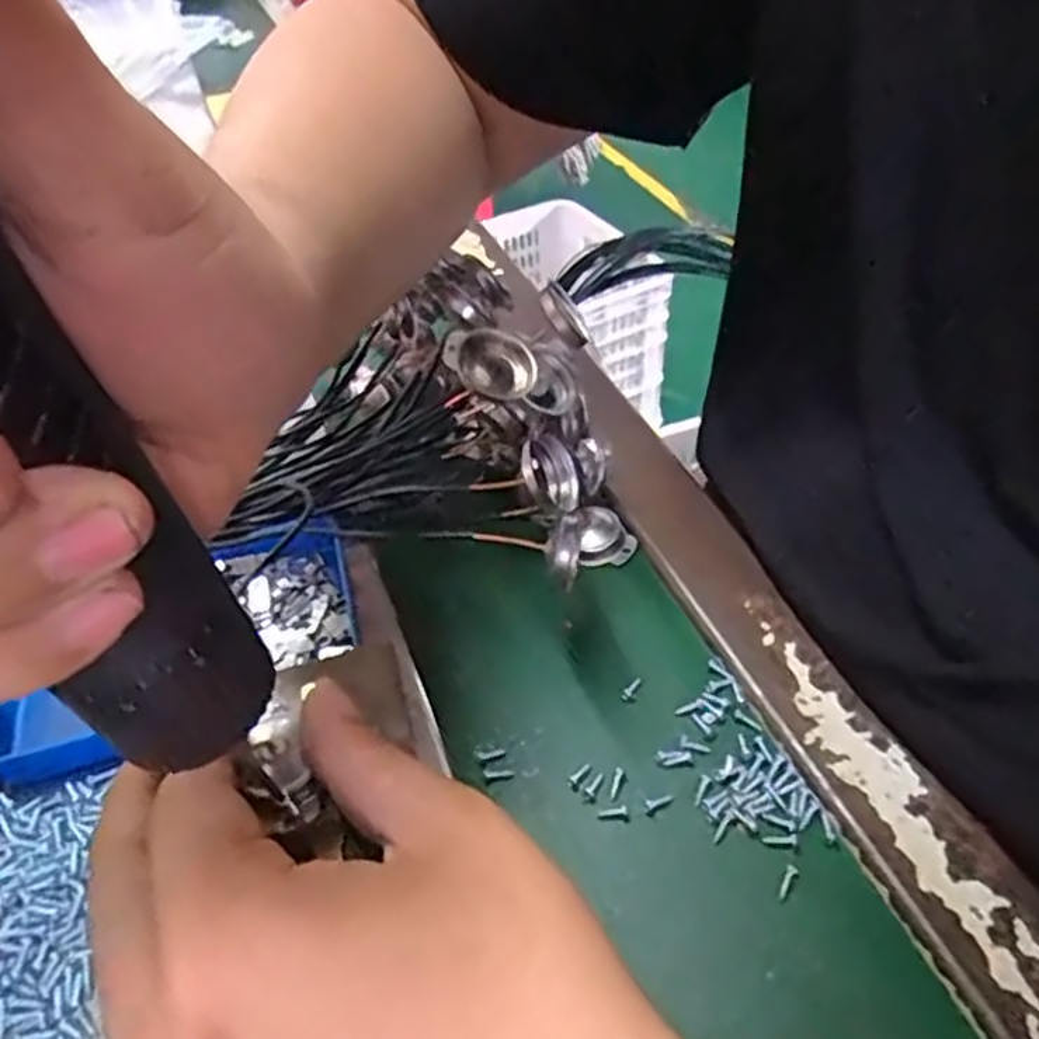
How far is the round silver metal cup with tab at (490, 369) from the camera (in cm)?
28.8
